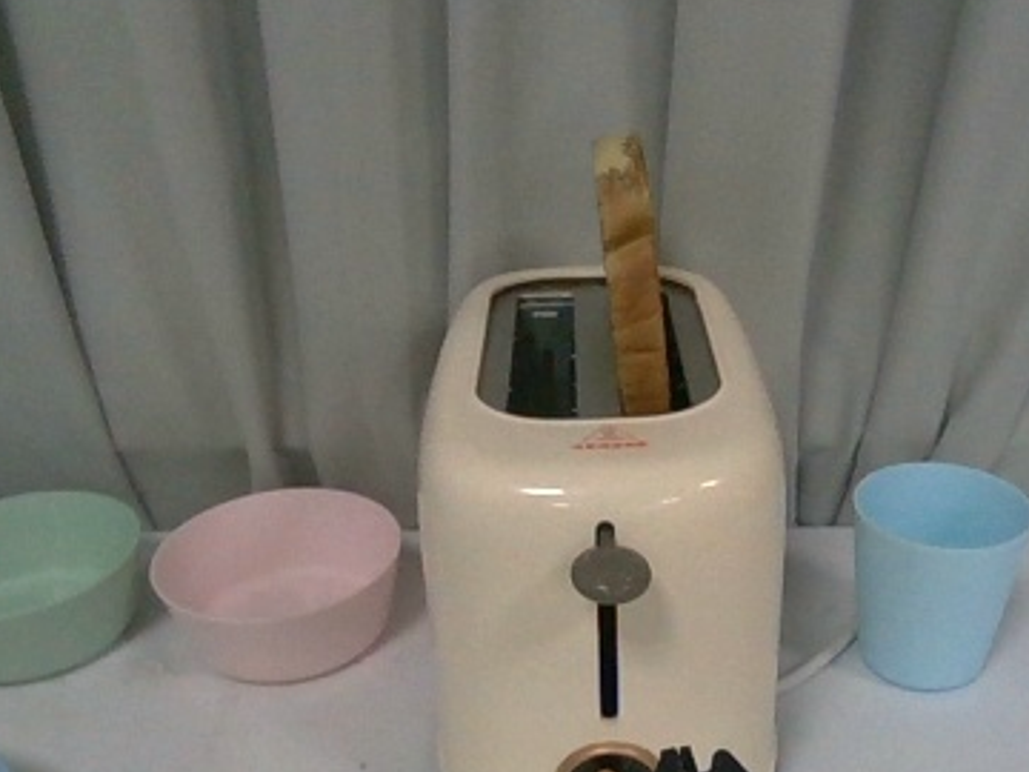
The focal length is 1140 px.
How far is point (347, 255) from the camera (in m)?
0.524
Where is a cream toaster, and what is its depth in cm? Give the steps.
Location: (604, 547)
Edge pixels: (424, 553), (781, 553)
Apparent size = 781 - 424 = 357 px
Actual size ≈ 12.0 cm
Distance from the camera = focal length × actual size / apparent size = 1140 × 12.0 / 357 = 38.3 cm
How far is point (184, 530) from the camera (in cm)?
56.1
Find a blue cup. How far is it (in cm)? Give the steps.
Location: (941, 590)
Edge pixels: (944, 464), (944, 687)
Apparent size = 687 - 464 = 223 px
Actual size ≈ 10.1 cm
Distance from the camera = focal length × actual size / apparent size = 1140 × 10.1 / 223 = 51.6 cm
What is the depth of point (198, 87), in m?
0.486
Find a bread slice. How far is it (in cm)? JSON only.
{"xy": [624, 195], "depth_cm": 39.9}
